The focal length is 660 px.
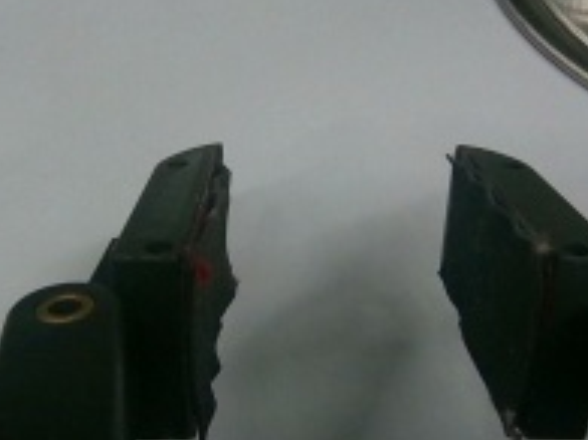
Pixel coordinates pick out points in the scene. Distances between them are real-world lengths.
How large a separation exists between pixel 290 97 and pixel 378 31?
31 millimetres

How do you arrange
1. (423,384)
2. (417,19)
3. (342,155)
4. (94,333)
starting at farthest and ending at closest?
(417,19)
(342,155)
(423,384)
(94,333)

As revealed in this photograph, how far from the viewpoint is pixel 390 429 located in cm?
11.0

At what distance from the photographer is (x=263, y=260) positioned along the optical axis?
0.128 meters

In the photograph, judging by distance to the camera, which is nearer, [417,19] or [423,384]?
[423,384]

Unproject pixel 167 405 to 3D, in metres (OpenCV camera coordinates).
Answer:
(-0.014, 0.020, 0.071)

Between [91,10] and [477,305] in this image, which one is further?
[91,10]

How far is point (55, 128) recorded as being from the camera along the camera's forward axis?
0.487 feet

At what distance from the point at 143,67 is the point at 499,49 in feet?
0.282

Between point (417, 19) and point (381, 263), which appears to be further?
point (417, 19)

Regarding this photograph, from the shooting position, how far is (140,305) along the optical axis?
0.225 feet

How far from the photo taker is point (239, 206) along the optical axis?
0.135 meters

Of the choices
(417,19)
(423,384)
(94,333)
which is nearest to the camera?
(94,333)

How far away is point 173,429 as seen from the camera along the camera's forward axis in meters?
0.072

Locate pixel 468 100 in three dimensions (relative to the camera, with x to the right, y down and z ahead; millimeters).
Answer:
(39, -27, 148)

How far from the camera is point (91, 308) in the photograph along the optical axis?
0.213ft

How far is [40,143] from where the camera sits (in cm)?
14.6

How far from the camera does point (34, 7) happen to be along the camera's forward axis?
172 mm

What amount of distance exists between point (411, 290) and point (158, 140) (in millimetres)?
64

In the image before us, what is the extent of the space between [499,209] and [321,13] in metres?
0.106

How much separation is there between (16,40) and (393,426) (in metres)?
0.131

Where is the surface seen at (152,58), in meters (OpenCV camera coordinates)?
(-0.035, -0.040, 0.159)

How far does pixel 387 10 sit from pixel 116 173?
0.262 ft
